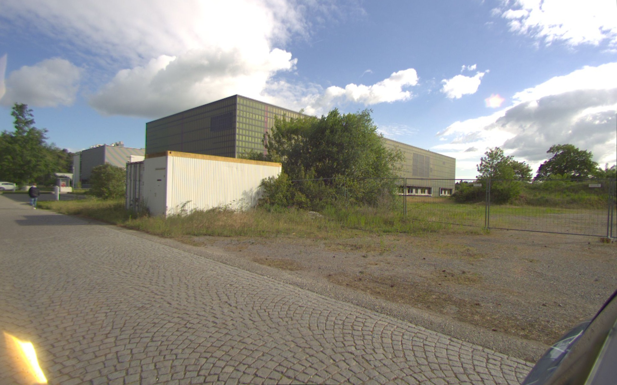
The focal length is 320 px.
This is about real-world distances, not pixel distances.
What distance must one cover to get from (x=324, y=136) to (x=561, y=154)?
79282 mm

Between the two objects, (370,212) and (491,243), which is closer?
(491,243)

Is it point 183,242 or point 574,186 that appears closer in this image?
point 183,242

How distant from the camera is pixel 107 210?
14.1 metres

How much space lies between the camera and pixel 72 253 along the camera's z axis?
22.4 feet

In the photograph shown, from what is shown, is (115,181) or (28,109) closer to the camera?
(115,181)

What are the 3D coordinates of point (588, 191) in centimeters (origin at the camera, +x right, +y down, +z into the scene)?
(3838, 33, 4301)

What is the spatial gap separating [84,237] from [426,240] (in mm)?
9762

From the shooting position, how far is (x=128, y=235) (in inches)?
369

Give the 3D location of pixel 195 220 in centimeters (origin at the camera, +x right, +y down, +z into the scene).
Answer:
(-373, 104, 1096)

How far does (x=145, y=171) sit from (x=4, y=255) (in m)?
7.73

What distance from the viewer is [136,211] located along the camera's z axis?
43.6ft

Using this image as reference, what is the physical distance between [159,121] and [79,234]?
3840 cm

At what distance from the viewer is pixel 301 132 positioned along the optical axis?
22216 mm

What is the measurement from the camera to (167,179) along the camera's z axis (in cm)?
1257

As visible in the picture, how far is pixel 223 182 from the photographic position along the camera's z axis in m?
14.4

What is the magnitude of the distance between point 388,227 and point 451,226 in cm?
259

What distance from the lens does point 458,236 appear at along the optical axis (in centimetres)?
1065

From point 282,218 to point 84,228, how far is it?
694 cm

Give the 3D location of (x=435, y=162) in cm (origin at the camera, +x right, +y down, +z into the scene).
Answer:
(2570, -490, 6257)

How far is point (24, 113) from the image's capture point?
51895 millimetres

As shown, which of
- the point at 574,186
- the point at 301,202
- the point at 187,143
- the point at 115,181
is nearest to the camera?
the point at 301,202

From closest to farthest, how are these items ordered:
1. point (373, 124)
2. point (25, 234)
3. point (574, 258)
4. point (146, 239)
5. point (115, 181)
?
point (574, 258)
point (146, 239)
point (25, 234)
point (373, 124)
point (115, 181)
